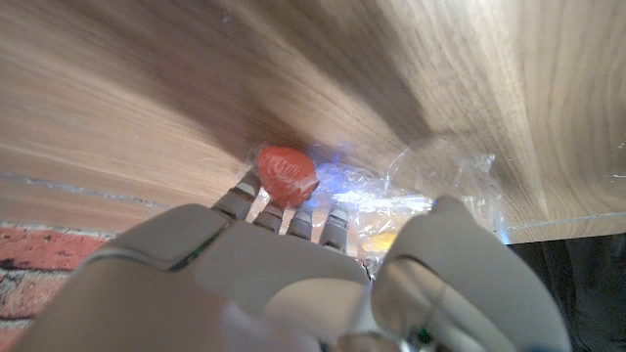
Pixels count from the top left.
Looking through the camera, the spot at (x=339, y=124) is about 12.6 centimeters away.
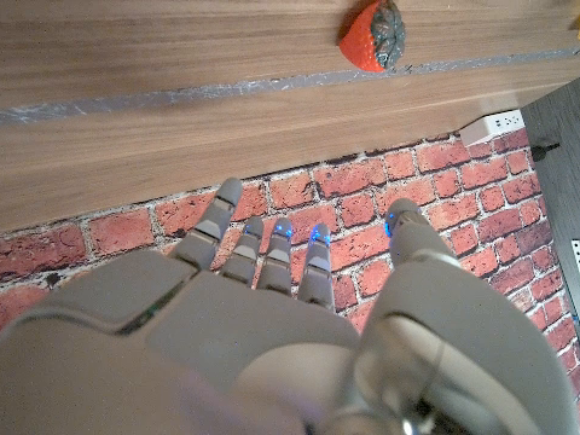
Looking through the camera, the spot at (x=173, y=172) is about 37.3 centimeters away.
